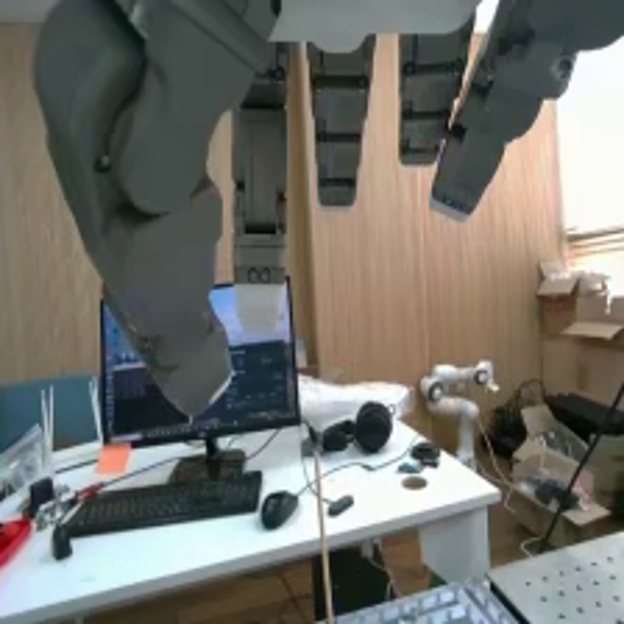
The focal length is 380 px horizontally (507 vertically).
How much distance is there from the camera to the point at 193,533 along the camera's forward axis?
803 millimetres

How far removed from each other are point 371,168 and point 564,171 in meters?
1.71

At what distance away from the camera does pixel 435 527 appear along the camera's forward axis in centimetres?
82.1

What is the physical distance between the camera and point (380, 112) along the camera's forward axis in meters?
2.74

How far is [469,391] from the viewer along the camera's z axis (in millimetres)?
2927

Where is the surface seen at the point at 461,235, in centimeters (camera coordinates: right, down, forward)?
(110.9, -43.6, 291.8)

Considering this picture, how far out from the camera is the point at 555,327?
294.7cm

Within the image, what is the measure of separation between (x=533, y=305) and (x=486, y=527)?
2665mm

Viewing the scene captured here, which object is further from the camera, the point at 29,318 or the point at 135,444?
the point at 29,318

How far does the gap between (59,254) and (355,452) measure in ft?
8.03

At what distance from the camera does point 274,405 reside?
1078 millimetres

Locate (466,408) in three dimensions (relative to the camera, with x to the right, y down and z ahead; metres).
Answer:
(1.010, 0.493, 2.556)

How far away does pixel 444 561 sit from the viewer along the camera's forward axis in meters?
0.82

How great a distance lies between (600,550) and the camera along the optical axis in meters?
0.52

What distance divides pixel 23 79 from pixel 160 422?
2565 mm

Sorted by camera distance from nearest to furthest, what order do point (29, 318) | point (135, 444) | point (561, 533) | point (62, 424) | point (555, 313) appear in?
point (135, 444) → point (561, 533) → point (62, 424) → point (29, 318) → point (555, 313)

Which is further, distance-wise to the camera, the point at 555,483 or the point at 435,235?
the point at 435,235

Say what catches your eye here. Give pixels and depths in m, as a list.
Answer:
- monitor [263, 383]: 1.084 m
